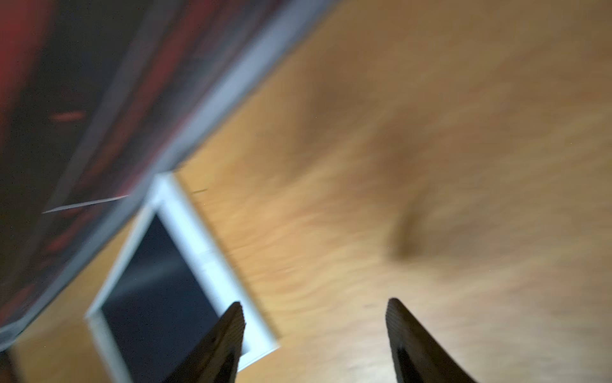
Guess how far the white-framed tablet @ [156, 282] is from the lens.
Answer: 211 millimeters
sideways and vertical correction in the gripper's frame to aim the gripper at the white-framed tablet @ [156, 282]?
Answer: 148 millimeters to the left and 81 millimeters down
